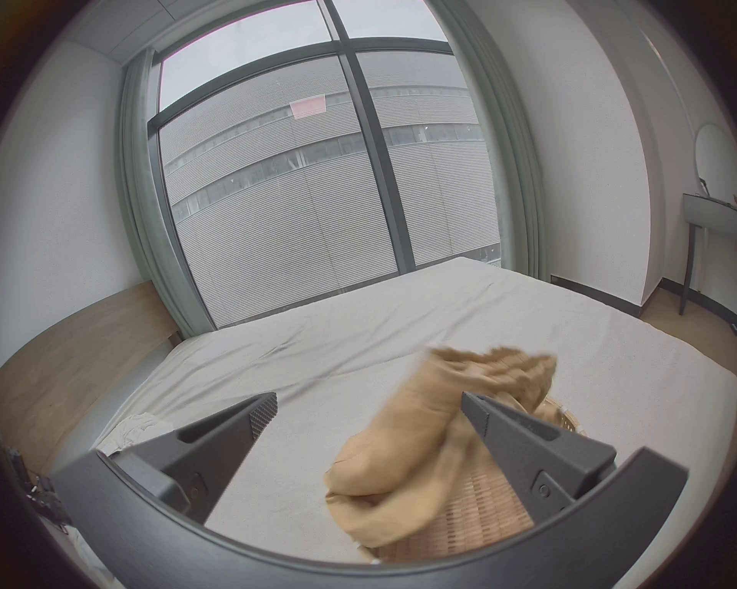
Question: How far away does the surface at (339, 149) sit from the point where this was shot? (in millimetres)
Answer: Depth: 1020 millimetres.

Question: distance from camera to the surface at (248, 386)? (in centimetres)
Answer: The surface at (248, 386) sits about 49.8 centimetres away.

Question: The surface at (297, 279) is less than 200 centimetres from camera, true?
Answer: Yes.

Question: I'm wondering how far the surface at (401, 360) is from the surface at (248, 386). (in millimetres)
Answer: Just about 443 millimetres.

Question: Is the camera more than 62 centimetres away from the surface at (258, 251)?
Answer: Yes.

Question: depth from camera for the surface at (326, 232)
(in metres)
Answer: It's roughly 1.151 metres from the lens.

